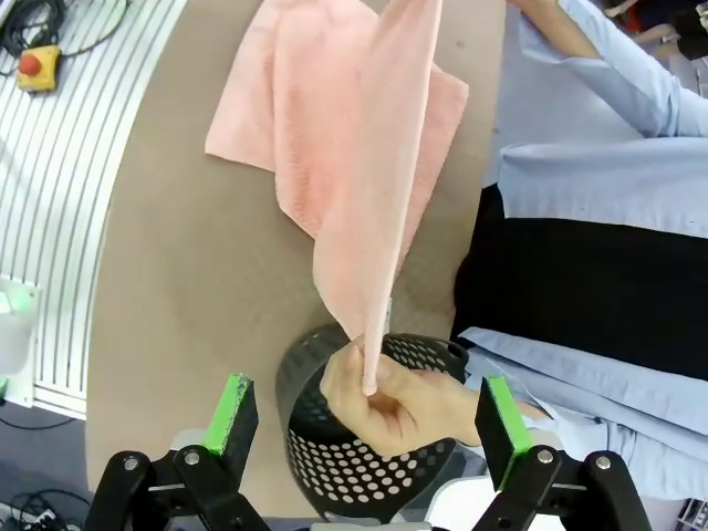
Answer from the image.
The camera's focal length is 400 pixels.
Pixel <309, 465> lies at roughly 46.6 cm from the camera.
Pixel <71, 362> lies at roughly 59.9 cm from the camera.
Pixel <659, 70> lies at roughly 37.8 cm from the camera.
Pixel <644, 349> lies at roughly 40.5 cm from the camera.
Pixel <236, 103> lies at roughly 54.3 cm from the camera.
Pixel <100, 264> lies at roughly 49.2 cm from the camera.
